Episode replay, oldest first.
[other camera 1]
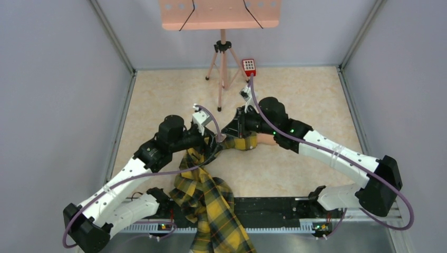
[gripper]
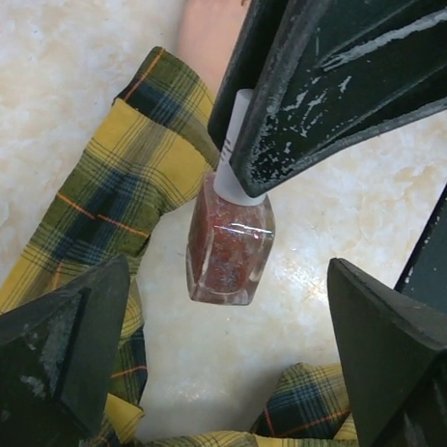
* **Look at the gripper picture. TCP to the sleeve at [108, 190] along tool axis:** 0.135 m
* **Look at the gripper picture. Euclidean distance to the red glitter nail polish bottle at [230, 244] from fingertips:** 0.031 m
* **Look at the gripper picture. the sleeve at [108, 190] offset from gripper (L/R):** 0.088 m to the left
